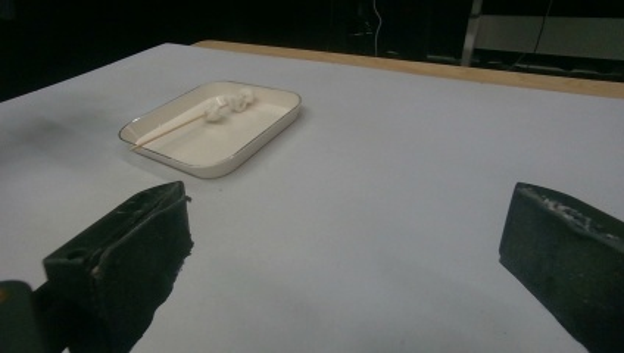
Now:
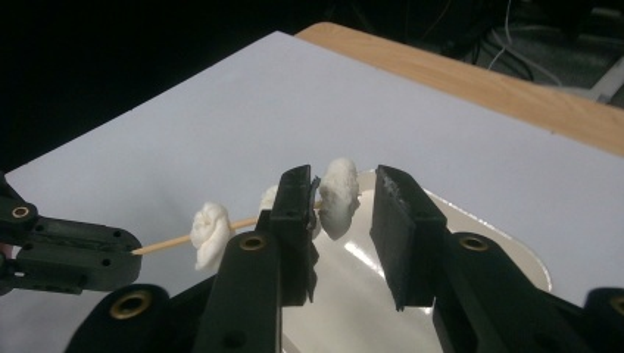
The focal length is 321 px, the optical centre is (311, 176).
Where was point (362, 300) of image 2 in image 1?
[199, 135]
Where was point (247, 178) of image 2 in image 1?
[131, 106]
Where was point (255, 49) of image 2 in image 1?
[146, 52]
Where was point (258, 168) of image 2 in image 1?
[140, 101]
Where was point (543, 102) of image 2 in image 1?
[340, 59]
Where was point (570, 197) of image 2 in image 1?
[332, 84]
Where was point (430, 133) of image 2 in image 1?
[261, 72]
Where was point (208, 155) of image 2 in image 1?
[101, 101]
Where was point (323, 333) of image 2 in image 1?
[171, 149]
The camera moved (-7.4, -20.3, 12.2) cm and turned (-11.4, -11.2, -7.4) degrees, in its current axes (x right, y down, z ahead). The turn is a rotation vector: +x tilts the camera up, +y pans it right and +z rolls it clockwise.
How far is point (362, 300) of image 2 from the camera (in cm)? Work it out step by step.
Match in image 1: (199, 135)
Lens distortion: small
With the camera's turn undone = (199, 135) rotated by (11.4, 11.2, 7.4) degrees = (272, 61)
Parallax in y = 61 − 300 = -239 px
Pixels from centre = 61 − 176 = -115 px
Depth = (focal length × move down − pixels from centre × move ahead) ÷ parallax = (321 × (-20.3) − (-115) × 12.2) ÷ (-239) = (-6516.3 − (-1403)) ÷ (-239) = -5113.3 ÷ (-239) = 21.4 cm
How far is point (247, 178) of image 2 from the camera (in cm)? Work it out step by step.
Match in image 1: (131, 106)
Lens distortion: small
With the camera's turn undone = (131, 106) rotated by (11.4, 11.2, 7.4) degrees = (211, 25)
Parallax in y = 25 − 178 = -153 px
Pixels from centre = 25 − 176 = -151 px
Depth = (focal length × move down − pixels from centre × move ahead) ÷ parallax = (321 × (-20.3) − (-151) × 12.2) ÷ (-153) = (-6516.3 − (-1842.2)) ÷ (-153) = -4674.1 ÷ (-153) = 30.5 cm
